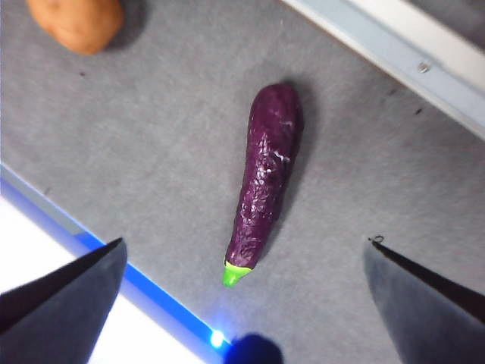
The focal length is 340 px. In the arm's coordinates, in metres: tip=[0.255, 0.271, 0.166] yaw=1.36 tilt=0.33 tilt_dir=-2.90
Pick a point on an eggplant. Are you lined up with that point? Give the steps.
Eggplant: at (265, 174)
Going straight down, the gripper lands at: (272, 200)
Gap right in the picture ≈ -0.005 m
Gap up in the picture ≈ 0.022 m
Picture right, in the arm's axes = (cos(yaw), sin(yaw)) = (cos(1.36), sin(1.36)) = (0.209, 0.978)
Picture up, in the arm's axes = (-sin(yaw), cos(yaw)) = (-0.978, 0.209)
Move = gap right × picture right + gap up × picture up = -0.005 × (0.209, 0.978) + 0.022 × (-0.978, 0.209) = (-0.023, 0.000) m
New position = tip + move = (0.255, 0.271) + (-0.023, 0.000) = (0.232, 0.271) m
Length of the move = √((-0.023)² + 0.000²) = 0.023 m
Lined up (within 0.02 m)? 0.023 ≥ 0.02, so no
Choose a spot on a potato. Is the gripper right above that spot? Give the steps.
Potato: at (76, 22)
Going straight down, the gripper lands at: (272, 200)
Gap right in the picture ≈ -0.140 m
Gap up in the picture ≈ 0.128 m
Picture right, in the arm's axes = (cos(yaw), sin(yaw)) = (cos(1.36), sin(1.36)) = (0.209, 0.978)
Picture up, in the arm's axes = (-sin(yaw), cos(yaw)) = (-0.978, 0.209)
Move = gap right × picture right + gap up × picture up = -0.140 × (0.209, 0.978) + 0.128 × (-0.978, 0.209) = (-0.154, -0.110) m
New position = tip + move = (0.255, 0.271) + (-0.154, -0.110) = (0.101, 0.161) m
Length of the move = √((-0.154)² + (-0.110)²) = 0.189 m
Lined up (within 0.02 m)? 0.189 ≥ 0.02, so no
